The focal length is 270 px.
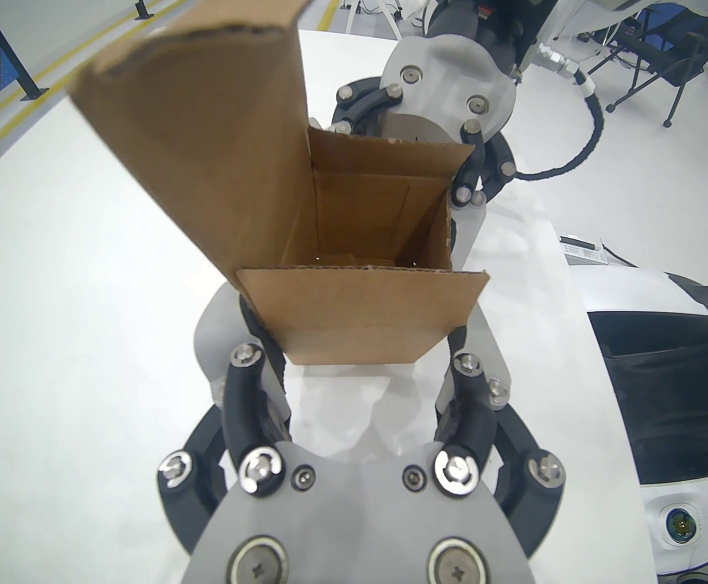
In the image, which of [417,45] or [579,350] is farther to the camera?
[579,350]

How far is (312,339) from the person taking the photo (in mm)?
112

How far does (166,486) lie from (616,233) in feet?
5.690

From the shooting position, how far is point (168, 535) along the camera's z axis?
12.1 centimetres

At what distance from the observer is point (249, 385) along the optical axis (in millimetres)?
76

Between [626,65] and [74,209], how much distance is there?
4.502 metres

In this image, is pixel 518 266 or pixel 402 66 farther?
pixel 518 266

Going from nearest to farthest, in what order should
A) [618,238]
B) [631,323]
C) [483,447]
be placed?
1. [483,447]
2. [631,323]
3. [618,238]

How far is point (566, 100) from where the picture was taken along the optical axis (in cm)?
184.1

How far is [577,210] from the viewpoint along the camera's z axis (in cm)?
124.0

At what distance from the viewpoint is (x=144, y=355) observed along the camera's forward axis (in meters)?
0.163

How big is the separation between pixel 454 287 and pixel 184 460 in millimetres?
90

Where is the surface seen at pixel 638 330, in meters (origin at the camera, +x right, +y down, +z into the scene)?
(0.604, 0.084, 0.536)

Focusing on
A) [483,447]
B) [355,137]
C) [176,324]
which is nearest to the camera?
[483,447]

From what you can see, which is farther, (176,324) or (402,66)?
(176,324)

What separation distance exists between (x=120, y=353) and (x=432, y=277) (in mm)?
199

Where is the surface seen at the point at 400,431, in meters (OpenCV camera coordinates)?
(0.023, 0.082, 0.154)

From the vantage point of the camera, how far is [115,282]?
18.6cm

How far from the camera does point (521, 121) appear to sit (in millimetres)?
1633

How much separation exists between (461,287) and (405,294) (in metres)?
0.017

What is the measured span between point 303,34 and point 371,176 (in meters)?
0.538

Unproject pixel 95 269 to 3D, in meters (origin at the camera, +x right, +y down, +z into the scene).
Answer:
(-0.201, -0.018, 0.189)

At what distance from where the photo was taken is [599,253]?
972mm
